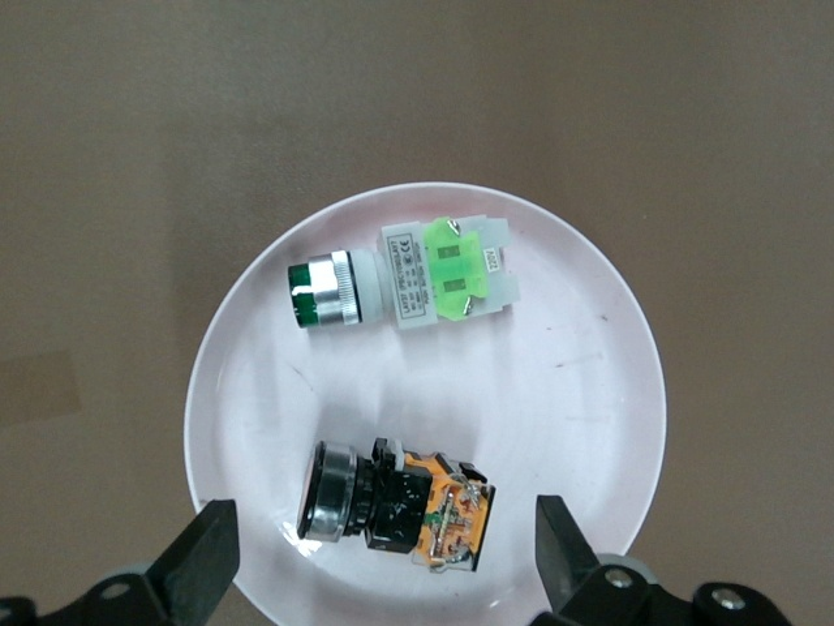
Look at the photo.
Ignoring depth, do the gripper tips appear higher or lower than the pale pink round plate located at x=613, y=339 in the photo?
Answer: lower
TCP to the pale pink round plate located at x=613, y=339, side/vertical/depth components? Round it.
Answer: right: 9cm; up: 5cm; forward: 5cm
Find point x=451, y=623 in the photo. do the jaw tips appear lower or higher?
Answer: higher
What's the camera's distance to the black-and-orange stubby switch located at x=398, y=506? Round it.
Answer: about 18cm
